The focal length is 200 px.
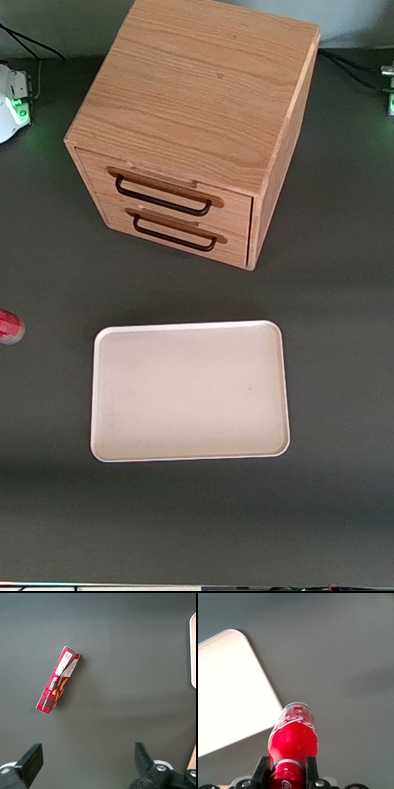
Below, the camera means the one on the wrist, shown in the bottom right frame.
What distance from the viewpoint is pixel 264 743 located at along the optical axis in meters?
0.562

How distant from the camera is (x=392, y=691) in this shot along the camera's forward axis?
19.94 inches

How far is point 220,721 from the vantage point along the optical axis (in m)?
0.547

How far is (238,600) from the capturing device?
18.55 inches

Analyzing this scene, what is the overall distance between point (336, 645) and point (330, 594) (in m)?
0.113

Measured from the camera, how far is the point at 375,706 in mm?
519

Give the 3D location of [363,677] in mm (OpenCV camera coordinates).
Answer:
(168, -32, 502)

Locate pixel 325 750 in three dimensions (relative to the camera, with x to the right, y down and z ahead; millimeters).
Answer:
(84, 166, 558)

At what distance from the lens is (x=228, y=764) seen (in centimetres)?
58.6

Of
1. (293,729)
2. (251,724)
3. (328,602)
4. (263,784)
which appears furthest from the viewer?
(251,724)

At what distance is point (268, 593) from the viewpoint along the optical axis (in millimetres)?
464

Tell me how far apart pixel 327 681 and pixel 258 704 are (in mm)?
188

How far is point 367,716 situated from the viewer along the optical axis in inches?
20.75

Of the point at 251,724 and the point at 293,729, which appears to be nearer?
the point at 293,729

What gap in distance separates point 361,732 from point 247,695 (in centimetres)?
31.7

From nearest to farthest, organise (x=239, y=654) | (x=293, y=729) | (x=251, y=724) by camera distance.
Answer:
1. (x=293, y=729)
2. (x=239, y=654)
3. (x=251, y=724)

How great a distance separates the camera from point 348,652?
1.602 feet

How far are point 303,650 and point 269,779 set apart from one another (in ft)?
1.291

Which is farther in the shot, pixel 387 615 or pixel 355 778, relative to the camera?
pixel 355 778

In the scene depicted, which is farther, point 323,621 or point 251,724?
point 251,724

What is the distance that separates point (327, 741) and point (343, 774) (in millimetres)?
117

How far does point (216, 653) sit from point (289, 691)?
0.202m

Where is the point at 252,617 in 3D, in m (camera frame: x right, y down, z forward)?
(-0.102, -0.170, 0.479)
